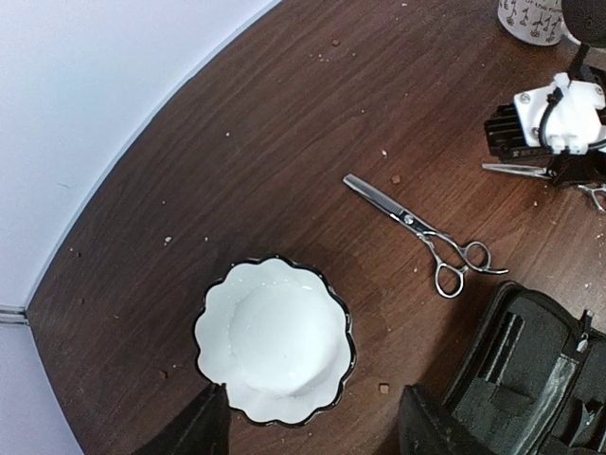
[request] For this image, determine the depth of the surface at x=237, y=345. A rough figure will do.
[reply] That's 11 inches.
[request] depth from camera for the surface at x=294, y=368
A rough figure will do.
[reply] I'd say 10 inches.
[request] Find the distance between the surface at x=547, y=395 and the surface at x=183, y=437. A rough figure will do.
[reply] Roughly 11 inches in a straight line.
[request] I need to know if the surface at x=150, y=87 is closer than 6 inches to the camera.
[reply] No.
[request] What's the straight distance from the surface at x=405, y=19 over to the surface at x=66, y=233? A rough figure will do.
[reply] Close to 23 inches.
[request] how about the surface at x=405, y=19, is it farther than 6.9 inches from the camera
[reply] Yes.
